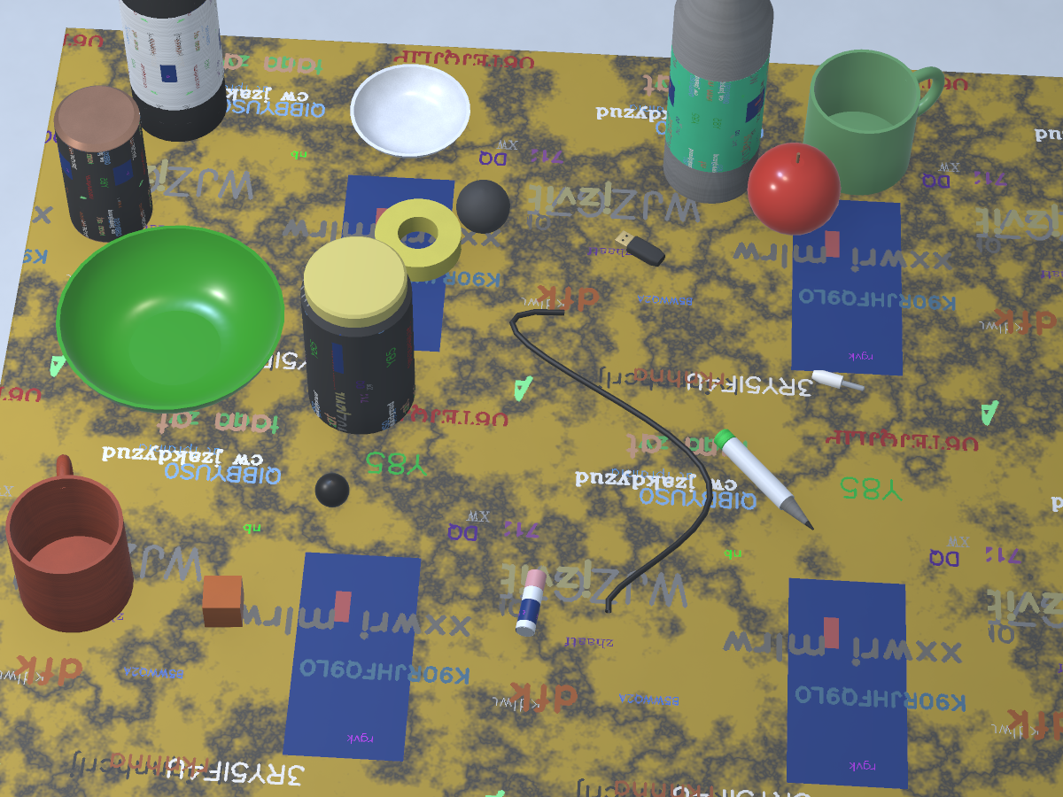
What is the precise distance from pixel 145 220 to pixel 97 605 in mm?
367

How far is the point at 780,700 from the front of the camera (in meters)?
2.290

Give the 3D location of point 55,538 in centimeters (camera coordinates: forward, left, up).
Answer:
(235.3, 35.3, -10.4)

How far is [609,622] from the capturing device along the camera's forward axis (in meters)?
2.325

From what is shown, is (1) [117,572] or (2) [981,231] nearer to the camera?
(1) [117,572]

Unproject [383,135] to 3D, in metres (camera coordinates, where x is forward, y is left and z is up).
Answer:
(2.580, 0.121, 0.214)

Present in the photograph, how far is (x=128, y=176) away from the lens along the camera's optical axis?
2.459 meters

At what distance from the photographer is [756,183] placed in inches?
98.23

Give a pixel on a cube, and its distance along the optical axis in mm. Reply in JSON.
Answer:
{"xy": [222, 601], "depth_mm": 2300}

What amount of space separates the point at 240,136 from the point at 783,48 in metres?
1.138

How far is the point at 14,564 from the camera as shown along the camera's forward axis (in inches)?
89.66

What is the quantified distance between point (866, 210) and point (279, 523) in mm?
547

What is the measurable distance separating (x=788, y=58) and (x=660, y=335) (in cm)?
116.0

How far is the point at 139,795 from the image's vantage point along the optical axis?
224.1cm

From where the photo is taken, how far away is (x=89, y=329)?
2449 mm

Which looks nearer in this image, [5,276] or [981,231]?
[981,231]

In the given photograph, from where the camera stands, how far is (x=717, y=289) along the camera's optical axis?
2500 millimetres

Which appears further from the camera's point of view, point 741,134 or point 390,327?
point 741,134

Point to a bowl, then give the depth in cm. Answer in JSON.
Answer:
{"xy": [410, 111], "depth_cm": 259.4}
